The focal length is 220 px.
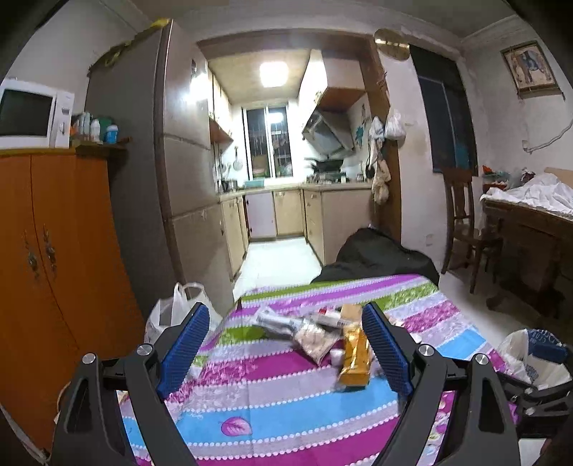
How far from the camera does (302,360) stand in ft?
1.238

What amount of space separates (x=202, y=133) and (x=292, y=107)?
2792mm

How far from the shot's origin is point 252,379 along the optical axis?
338mm

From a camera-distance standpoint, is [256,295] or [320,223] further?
[320,223]

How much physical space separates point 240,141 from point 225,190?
1025mm

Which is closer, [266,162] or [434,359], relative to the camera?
[434,359]

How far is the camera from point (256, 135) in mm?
3433

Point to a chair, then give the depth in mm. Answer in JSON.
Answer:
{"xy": [462, 222], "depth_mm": 1514}

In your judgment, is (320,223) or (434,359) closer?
(434,359)

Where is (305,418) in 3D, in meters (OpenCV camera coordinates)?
(0.029, 0.259, 0.251)

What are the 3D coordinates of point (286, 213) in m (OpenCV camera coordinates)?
(0.006, -0.450, 3.272)

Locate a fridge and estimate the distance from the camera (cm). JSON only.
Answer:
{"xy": [165, 161], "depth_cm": 73.6}

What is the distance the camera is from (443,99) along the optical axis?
132.6cm

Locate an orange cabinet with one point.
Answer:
(54, 258)

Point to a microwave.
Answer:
(32,115)

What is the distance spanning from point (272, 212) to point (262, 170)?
2.918 feet

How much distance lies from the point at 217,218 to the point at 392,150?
4.420ft

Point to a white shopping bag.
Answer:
[168,315]

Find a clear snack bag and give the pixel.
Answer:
(315,339)

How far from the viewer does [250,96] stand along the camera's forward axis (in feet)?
9.552

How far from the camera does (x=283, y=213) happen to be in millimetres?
3271

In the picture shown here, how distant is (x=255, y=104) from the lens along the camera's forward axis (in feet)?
10.472

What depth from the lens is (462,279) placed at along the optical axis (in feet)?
4.661
